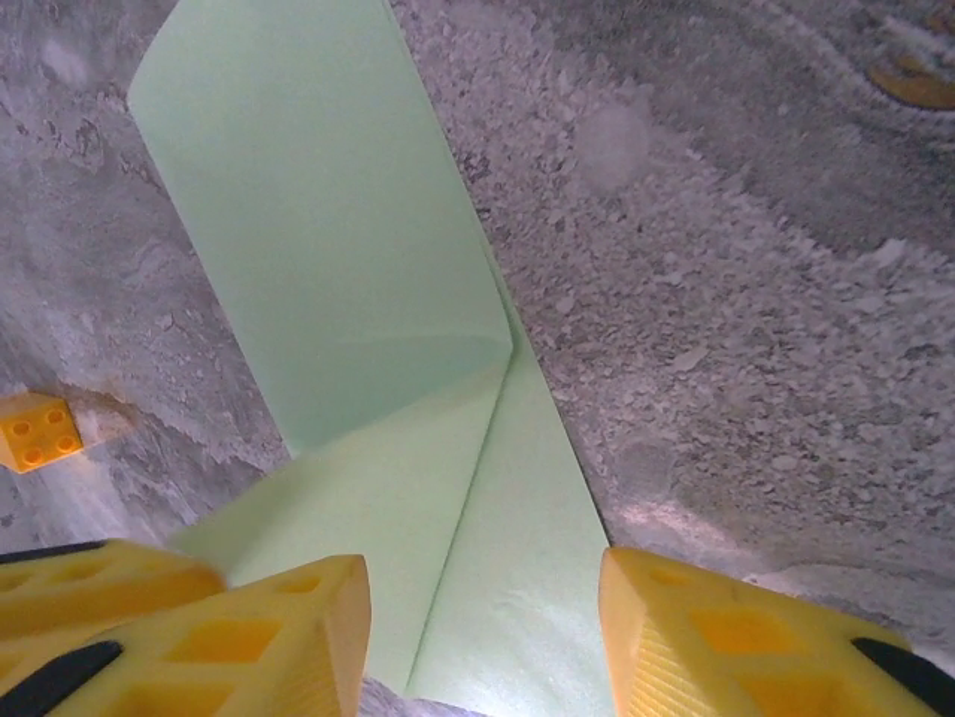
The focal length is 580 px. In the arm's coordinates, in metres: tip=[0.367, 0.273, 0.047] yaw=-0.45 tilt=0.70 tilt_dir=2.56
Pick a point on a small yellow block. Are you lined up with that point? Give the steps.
Small yellow block: pixel (38, 429)
Going straight down, the gripper lands at: (580, 499)
Error right in the image ~ -0.322 m
Error up in the image ~ -0.077 m (measured parallel to the ground, though from here the point appears above the landing spot)
Image right, in the arm's axes = (cos(yaw), sin(yaw)) = (cos(-0.45), sin(-0.45)) = (0.900, -0.435)
Image up, in the arm's axes = (-sin(yaw), cos(yaw)) = (0.435, 0.900)
Move = error right * image right + error up * image up = -0.322 * (0.900, -0.435) + (-0.077) * (0.435, 0.900) = (-0.323, 0.071) m
Goal = tip + move = (0.367, 0.273) + (-0.323, 0.071) = (0.044, 0.344) m
Length of the move = sqrt((-0.323)**2 + 0.071**2) = 0.331 m
Lined up (within 0.02 m)? 0.331 >= 0.02, so no
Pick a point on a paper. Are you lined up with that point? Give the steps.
Paper: pixel (284, 112)
Going straight down, the gripper lands at: (580, 499)
Error right in the image ~ -0.078 m
Error up in the image ~ 0.074 m
Image right, in the arm's axes = (cos(yaw), sin(yaw)) = (cos(-0.45), sin(-0.45)) = (0.900, -0.435)
Image up, in the arm's axes = (-sin(yaw), cos(yaw)) = (0.435, 0.900)
Move = error right * image right + error up * image up = -0.078 * (0.900, -0.435) + 0.074 * (0.435, 0.900) = (-0.038, 0.101) m
Goal = tip + move = (0.367, 0.273) + (-0.038, 0.101) = (0.329, 0.374) m
Length of the move = sqrt((-0.038)**2 + 0.101**2) = 0.108 m
Lined up (within 0.02 m)? 0.108 >= 0.02, so no
